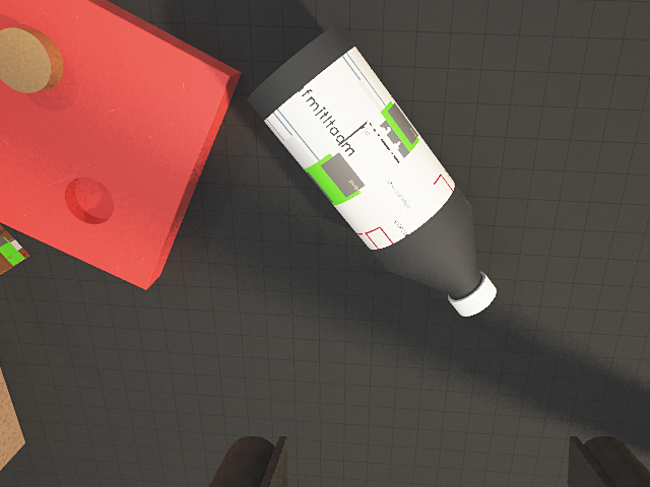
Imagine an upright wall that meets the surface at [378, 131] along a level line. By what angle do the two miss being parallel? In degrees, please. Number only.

54

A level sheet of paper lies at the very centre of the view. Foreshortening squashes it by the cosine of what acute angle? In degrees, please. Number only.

25

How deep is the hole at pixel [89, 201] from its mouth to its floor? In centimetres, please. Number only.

1

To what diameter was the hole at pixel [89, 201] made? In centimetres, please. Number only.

3

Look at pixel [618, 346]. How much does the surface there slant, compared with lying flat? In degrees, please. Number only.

0

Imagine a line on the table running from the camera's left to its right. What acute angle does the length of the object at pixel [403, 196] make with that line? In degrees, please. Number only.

50

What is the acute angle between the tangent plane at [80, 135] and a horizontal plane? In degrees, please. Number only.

0

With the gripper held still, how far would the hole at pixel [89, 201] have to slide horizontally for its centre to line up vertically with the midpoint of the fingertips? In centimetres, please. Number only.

22

